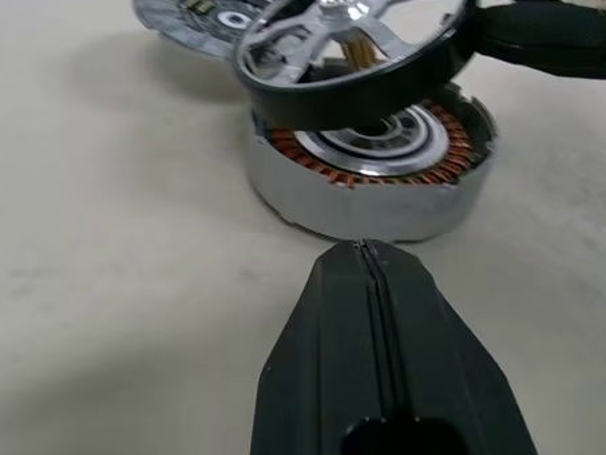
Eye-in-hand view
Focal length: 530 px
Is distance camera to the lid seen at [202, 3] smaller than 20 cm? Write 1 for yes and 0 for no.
0
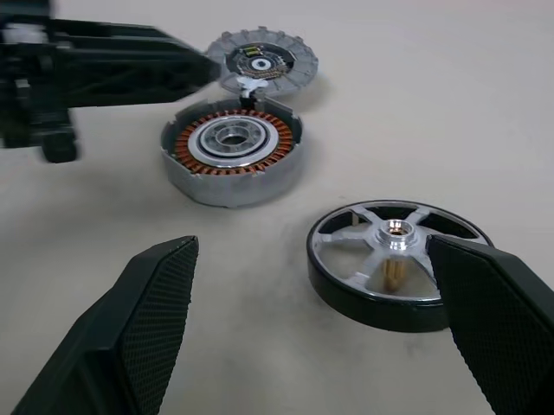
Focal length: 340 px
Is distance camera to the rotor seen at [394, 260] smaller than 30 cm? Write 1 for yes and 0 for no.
1
